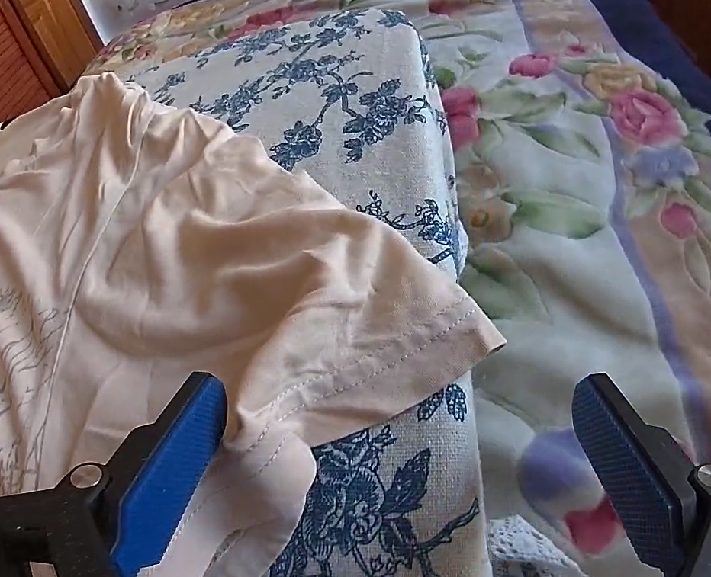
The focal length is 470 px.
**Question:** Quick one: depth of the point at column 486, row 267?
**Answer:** 0.463 meters.

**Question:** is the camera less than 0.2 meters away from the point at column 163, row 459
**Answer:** Yes.

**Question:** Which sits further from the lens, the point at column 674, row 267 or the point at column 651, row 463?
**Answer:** The point at column 674, row 267.

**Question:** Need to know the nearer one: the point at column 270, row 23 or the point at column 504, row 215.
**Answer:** The point at column 504, row 215.

